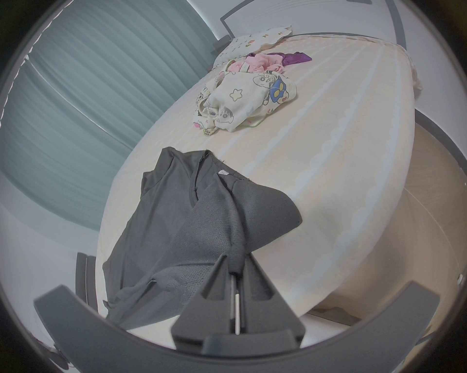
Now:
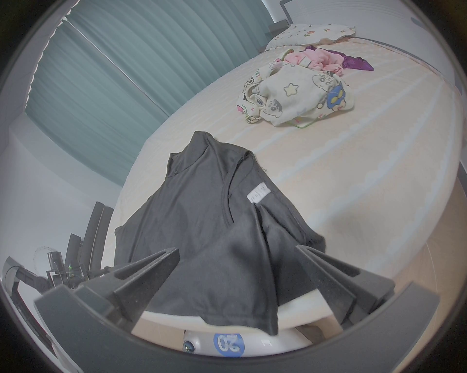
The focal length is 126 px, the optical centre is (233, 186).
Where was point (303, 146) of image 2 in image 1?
[259, 140]
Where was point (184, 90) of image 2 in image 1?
[143, 121]
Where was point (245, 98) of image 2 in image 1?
[199, 114]
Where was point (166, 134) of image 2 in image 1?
[132, 167]
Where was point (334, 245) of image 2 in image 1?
[313, 215]
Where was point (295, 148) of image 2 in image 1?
[252, 144]
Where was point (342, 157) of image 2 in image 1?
[295, 139]
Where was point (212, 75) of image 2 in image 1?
[168, 101]
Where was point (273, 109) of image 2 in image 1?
[225, 116]
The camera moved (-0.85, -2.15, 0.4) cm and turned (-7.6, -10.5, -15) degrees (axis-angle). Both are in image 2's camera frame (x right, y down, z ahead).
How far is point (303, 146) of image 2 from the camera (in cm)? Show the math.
Match in image 1: (259, 140)
Lens distortion: too large to triangulate
Depth ≈ 17.8 cm
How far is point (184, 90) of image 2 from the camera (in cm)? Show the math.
Match in image 1: (143, 121)
Lens distortion: too large to triangulate
Depth ≈ 117.2 cm
